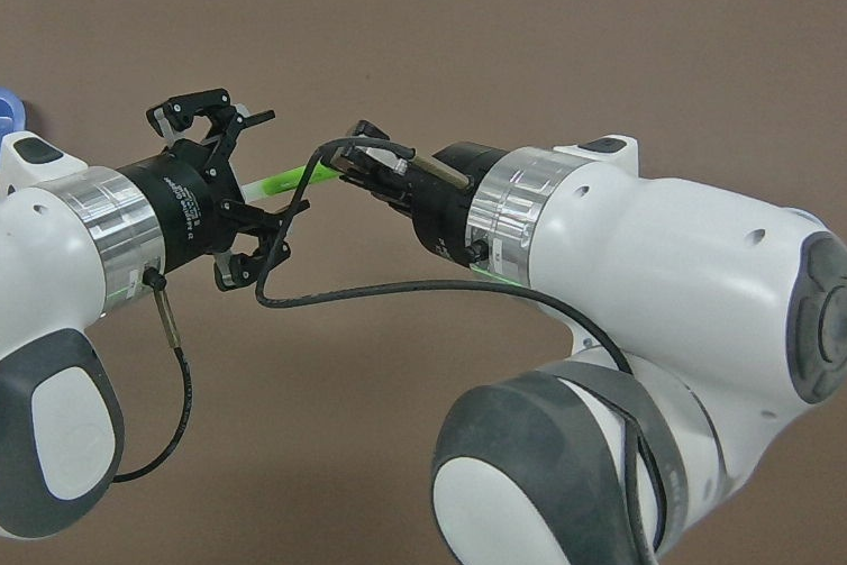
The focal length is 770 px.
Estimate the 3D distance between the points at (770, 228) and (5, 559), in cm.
82.1
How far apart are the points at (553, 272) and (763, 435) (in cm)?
11.8
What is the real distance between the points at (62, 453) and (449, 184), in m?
0.255
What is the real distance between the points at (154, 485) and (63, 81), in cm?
47.0
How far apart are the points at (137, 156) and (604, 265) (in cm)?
65.6
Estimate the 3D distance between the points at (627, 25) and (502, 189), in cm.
60.2
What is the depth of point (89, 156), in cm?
89.0
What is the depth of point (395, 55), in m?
0.918
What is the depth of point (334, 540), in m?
0.826
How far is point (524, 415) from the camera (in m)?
0.329
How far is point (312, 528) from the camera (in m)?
0.828
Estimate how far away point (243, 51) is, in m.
0.912
